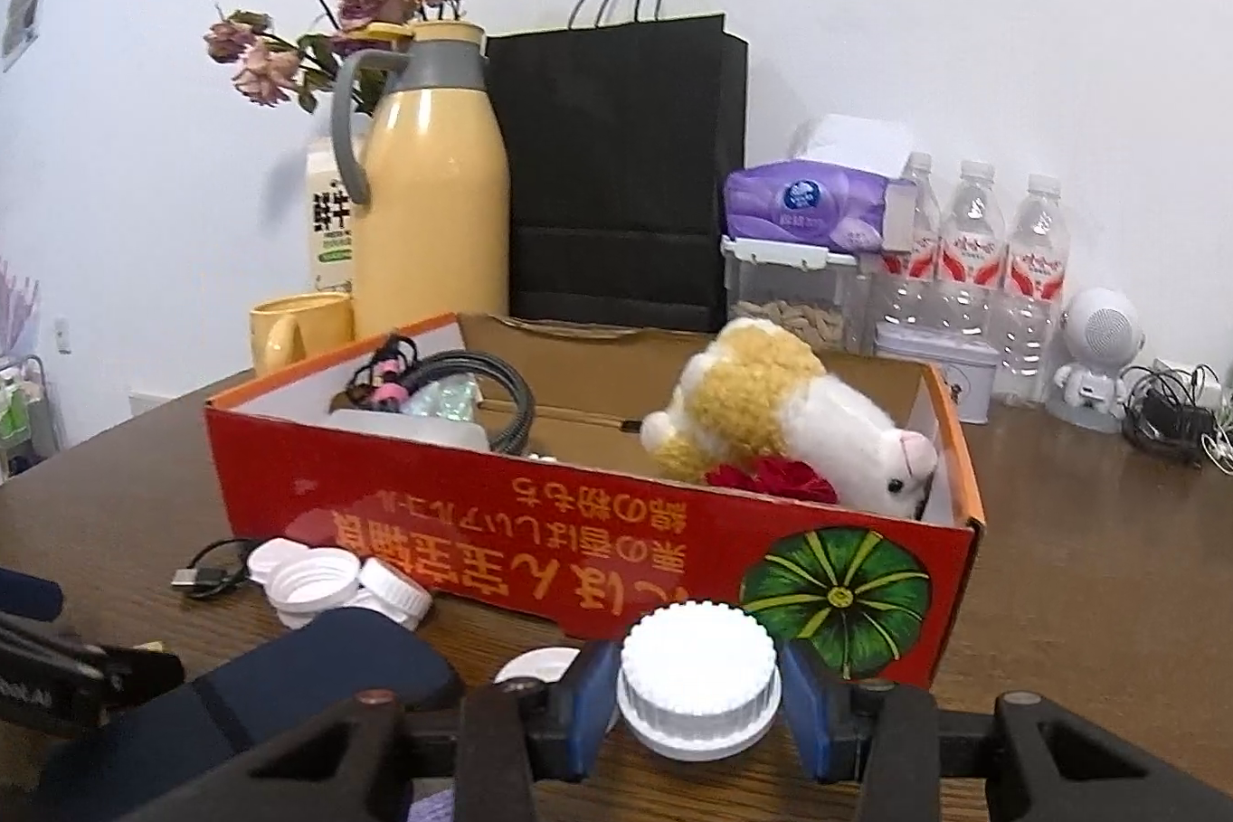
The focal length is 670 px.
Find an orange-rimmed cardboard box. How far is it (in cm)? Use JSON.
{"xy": [584, 543], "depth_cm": 21.7}
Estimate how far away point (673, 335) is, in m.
0.41
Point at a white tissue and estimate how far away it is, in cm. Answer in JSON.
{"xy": [876, 146], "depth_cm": 50.8}
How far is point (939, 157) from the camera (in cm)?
55.9
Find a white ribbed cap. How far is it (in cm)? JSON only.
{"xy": [699, 689], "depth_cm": 13.4}
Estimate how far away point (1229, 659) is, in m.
0.23
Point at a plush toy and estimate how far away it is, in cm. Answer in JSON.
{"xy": [754, 395], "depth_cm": 26.8}
